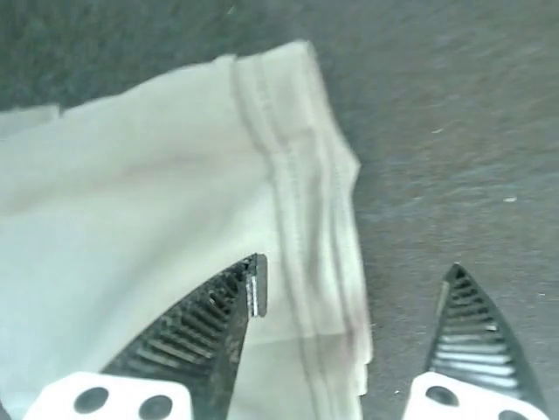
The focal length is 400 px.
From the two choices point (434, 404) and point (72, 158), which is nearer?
point (434, 404)

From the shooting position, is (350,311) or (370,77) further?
(350,311)

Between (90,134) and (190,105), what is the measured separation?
3.6cm

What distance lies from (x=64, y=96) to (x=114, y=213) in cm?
4.3

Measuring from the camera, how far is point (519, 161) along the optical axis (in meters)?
0.14

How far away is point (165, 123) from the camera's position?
13.0 cm

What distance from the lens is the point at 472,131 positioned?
5.39 inches

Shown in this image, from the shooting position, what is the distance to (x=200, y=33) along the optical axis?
12.5cm

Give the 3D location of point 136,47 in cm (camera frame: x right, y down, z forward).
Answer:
(-4.4, -5.0, 12.8)

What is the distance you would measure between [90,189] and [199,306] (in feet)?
0.22

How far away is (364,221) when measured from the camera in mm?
153

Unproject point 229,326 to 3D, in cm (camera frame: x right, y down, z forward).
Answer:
(-1.2, 3.1, 10.0)

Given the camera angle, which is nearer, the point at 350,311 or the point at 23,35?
the point at 23,35

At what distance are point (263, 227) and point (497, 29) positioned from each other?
98 mm

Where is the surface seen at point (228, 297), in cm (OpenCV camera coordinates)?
(-1.3, 2.6, 11.0)

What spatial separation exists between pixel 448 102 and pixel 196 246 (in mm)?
101

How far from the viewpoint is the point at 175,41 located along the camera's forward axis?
0.13 metres

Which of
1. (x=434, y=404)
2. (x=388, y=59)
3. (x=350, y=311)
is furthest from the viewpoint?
(x=350, y=311)

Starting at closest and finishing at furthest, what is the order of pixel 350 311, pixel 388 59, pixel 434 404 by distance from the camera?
1. pixel 434 404
2. pixel 388 59
3. pixel 350 311

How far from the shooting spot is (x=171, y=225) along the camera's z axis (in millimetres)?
145

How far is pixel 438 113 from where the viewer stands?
0.441 ft

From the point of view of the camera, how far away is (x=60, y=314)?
0.516ft

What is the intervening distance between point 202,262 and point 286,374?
0.214 feet
